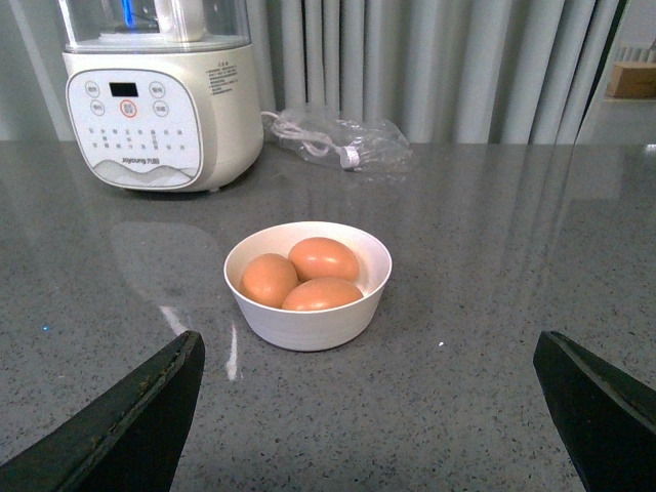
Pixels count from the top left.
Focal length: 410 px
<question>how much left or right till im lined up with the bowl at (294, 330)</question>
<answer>Left 30 millimeters</answer>
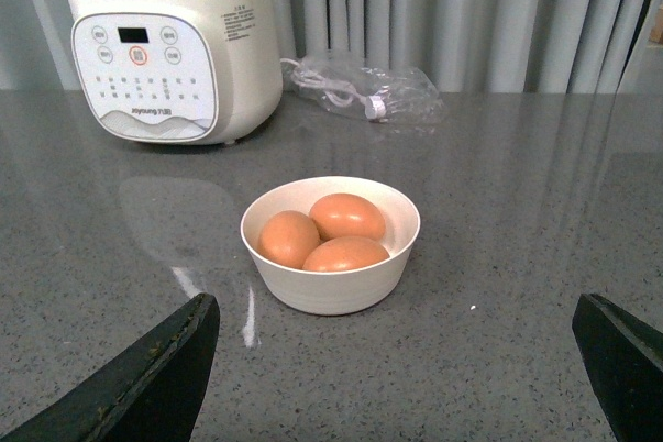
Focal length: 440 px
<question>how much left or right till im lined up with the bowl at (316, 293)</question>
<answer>Left 30 millimeters</answer>
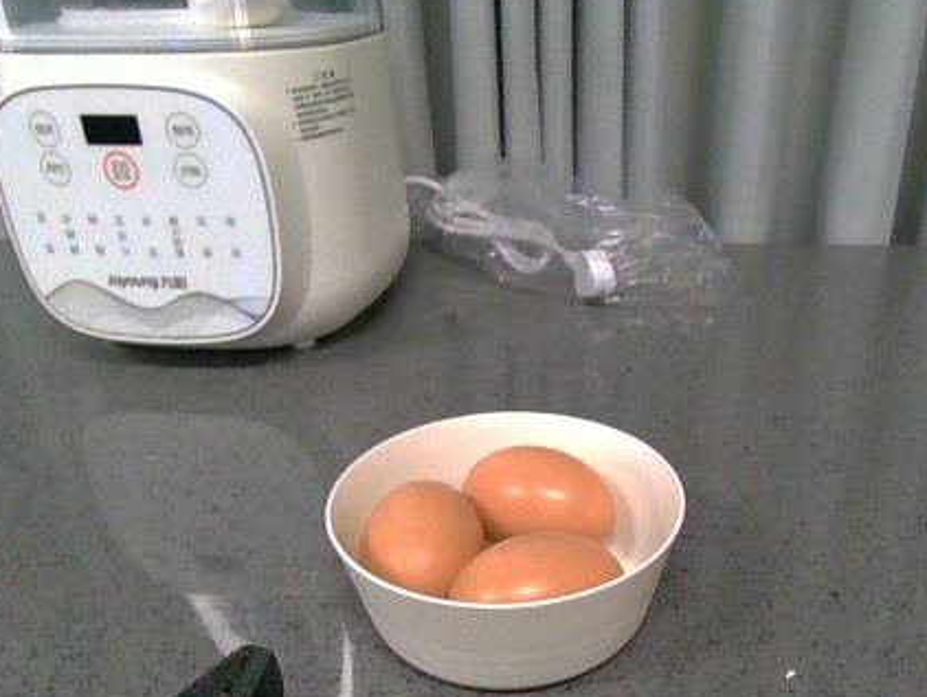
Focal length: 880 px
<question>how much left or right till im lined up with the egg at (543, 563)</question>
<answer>Left 10 millimeters</answer>
